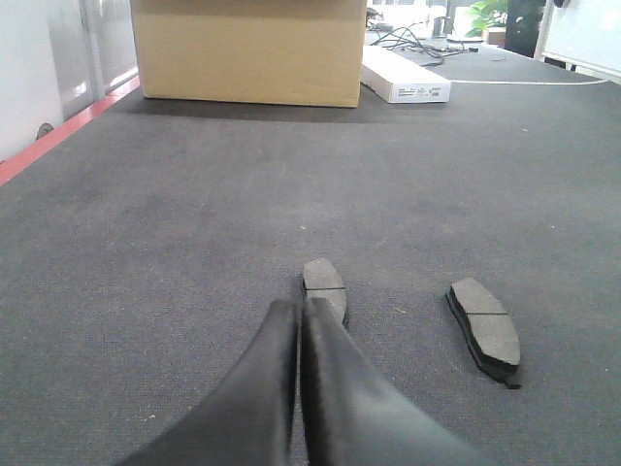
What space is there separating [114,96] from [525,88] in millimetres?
1021

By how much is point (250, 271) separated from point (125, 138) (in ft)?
1.48

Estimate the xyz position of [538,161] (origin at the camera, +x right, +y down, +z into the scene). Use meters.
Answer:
(0.368, -0.077, 0.733)

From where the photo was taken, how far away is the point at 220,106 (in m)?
0.99

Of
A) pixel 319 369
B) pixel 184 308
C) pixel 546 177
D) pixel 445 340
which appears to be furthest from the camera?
pixel 546 177

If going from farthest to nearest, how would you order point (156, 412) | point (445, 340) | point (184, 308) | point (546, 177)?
point (546, 177)
point (184, 308)
point (445, 340)
point (156, 412)

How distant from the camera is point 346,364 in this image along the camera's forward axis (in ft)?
0.29

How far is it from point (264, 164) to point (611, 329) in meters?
0.46

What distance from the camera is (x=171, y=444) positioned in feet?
0.22

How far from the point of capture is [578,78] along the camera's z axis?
142.9 cm

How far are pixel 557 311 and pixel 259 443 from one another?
0.40 metres

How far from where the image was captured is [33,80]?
31.12 inches

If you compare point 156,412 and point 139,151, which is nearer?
point 156,412

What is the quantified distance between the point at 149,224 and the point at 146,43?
0.58 m

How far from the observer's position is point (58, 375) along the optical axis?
0.32 meters

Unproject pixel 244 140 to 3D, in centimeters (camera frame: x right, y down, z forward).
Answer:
(-8.8, -11.9, 79.5)

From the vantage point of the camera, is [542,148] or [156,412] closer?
[156,412]

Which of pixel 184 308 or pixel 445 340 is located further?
pixel 184 308

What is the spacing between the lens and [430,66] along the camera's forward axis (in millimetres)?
1550

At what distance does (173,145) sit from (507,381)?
59.3cm

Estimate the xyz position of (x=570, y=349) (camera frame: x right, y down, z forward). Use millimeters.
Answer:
(202, 102, 356)

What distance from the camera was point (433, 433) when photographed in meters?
0.07

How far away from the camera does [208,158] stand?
706 mm
